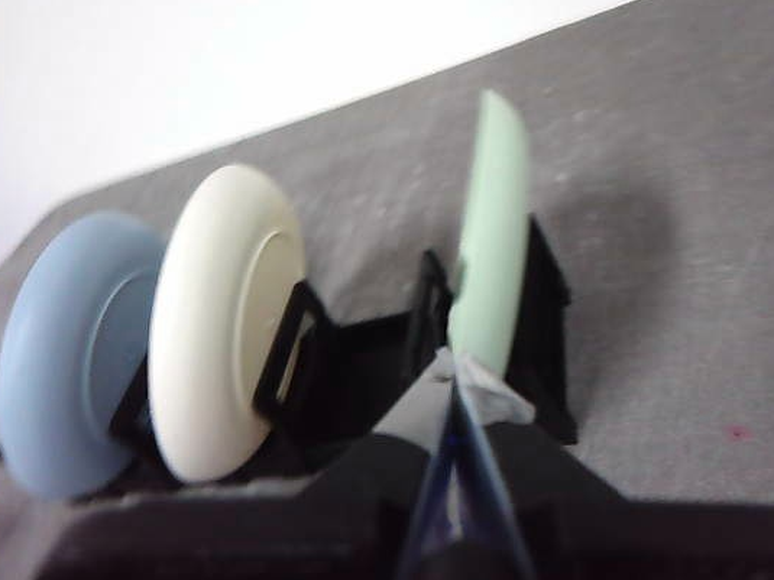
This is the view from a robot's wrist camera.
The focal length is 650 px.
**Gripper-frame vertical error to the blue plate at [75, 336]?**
Go 12.0 cm down.

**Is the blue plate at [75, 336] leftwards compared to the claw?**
Yep

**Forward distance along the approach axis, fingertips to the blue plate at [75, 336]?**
23.2 cm ahead.

